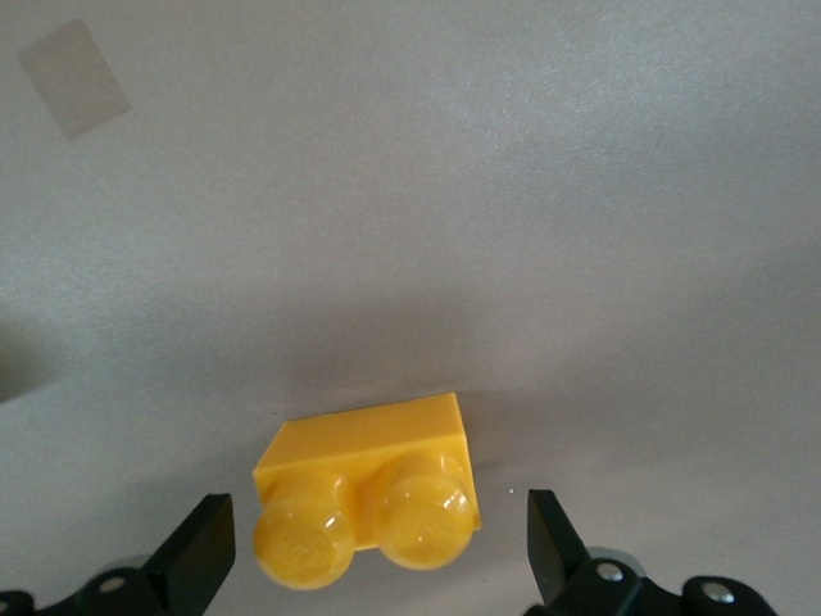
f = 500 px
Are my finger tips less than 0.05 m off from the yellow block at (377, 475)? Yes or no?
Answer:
yes
